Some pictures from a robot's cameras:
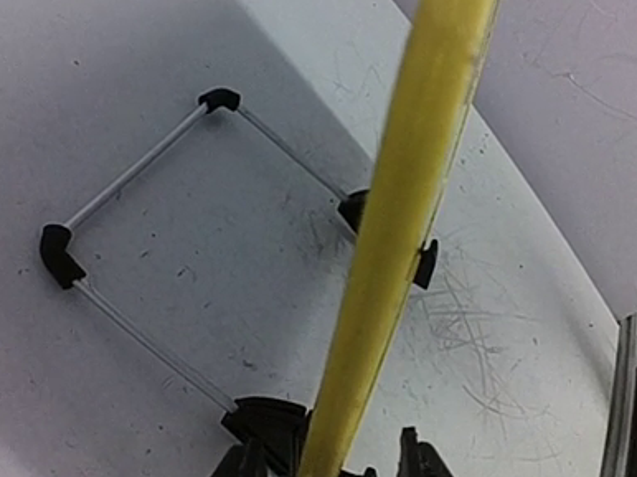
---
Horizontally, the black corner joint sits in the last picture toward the left.
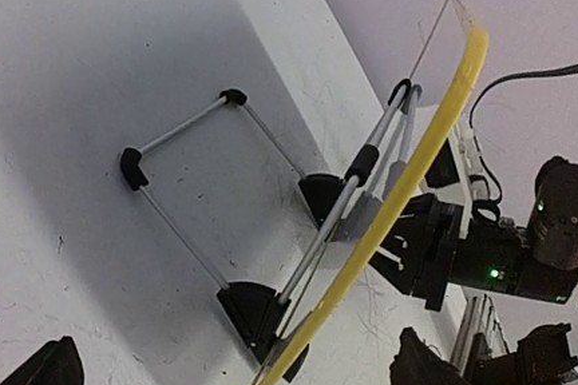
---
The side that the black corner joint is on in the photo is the left.
